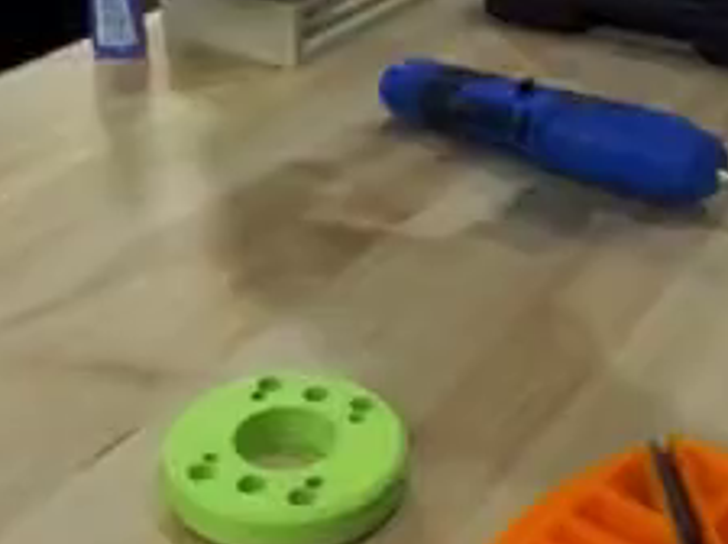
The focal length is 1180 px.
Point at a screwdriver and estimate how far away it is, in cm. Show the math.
Location: (632, 150)
Opposite edges: (561, 172), (580, 96)
Size in the image = √((580 − 561)² + (172 − 96)²) = 78 px
Real size ≈ 4.0 cm
Distance from the camera = focal length × real size / size in the image = 1180 × 4.0 / 78 = 60.5 cm
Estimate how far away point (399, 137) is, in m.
0.690
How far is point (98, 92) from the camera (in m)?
0.731
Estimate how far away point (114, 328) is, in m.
0.522
